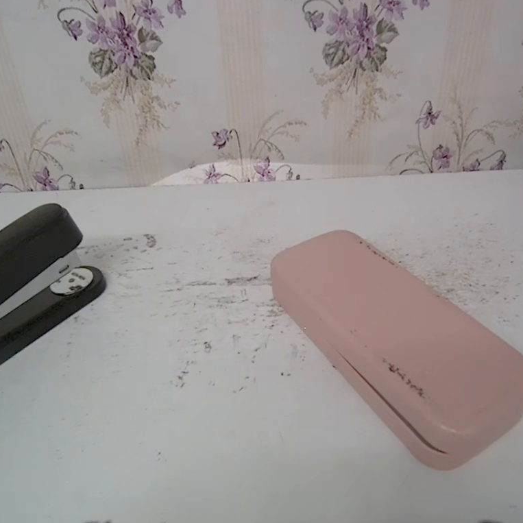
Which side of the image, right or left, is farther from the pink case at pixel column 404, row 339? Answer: left
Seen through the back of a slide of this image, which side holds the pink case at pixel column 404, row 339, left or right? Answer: left
